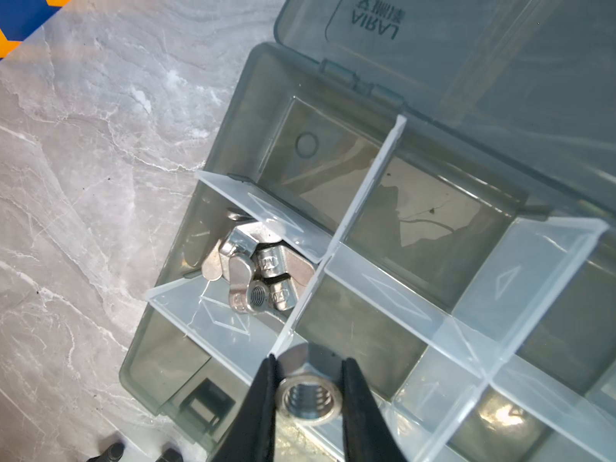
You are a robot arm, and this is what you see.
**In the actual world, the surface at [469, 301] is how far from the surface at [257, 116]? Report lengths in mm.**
approx. 147 millimetres

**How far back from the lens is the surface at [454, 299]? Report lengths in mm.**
approx. 148 millimetres

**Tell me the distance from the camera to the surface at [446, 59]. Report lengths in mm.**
approx. 138 millimetres

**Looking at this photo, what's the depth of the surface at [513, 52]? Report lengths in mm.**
approx. 130 millimetres

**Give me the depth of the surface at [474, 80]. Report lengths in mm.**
approx. 135 millimetres

